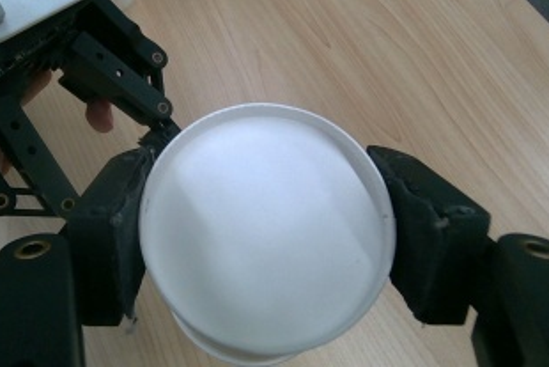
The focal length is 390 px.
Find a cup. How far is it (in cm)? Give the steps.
Pixel: (268, 222)
Opposite edges: (211, 116), (324, 343)
Span in the image = √((324 - 211)² + (343 - 116)²) = 254 px
Real span ≈ 5.1 cm
Distance = focal length · real span / span in the image = 390 · 5.1 / 254 = 7.8 cm
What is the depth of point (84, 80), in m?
0.166
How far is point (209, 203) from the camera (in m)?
0.082
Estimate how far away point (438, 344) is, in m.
0.251
